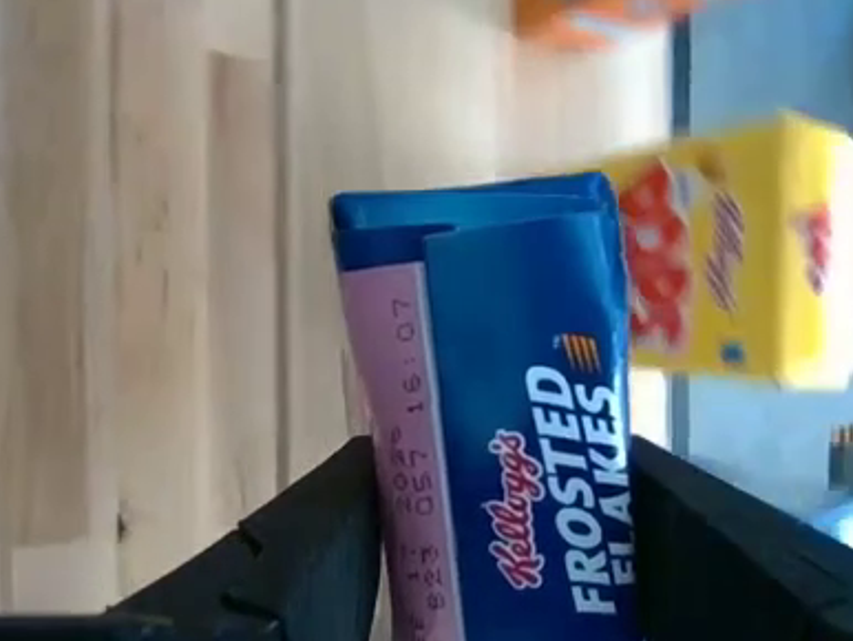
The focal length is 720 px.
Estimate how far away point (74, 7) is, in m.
0.333
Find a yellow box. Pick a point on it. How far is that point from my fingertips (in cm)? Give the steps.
Where the fingertips would meet: at (506, 463), depth ≈ 10.9 cm
Yellow box: at (741, 197), depth ≈ 20.3 cm
Forward = object depth − fingertip depth = 20.3 − 10.9 = 9.4 cm
Right of the fingertips ≈ 7.6 cm
Down from the fingertips ≈ -5.9 cm
Total distance = √(forward² + right² + down²) = √(9.4² + 7.6² + (-5.9)²) = 13.5 cm
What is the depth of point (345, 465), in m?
0.094
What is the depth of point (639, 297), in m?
0.232
